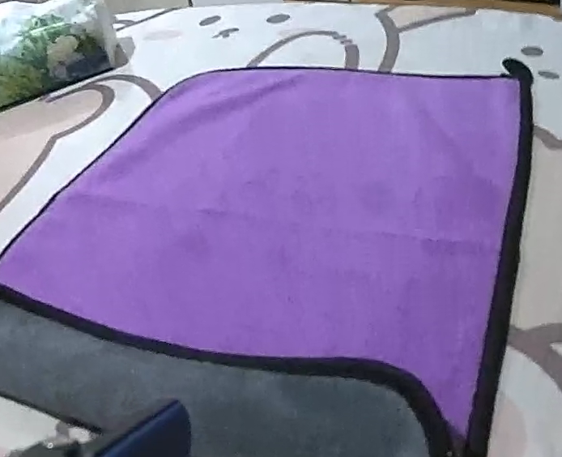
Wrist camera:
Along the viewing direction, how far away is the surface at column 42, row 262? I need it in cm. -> 34.4 cm.
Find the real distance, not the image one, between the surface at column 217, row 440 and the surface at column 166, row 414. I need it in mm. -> 107 mm.
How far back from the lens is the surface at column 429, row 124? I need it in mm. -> 387 mm.
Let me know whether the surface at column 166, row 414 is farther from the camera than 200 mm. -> No.
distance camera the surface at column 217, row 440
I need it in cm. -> 22.3 cm.
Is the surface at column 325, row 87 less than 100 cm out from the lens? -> Yes.
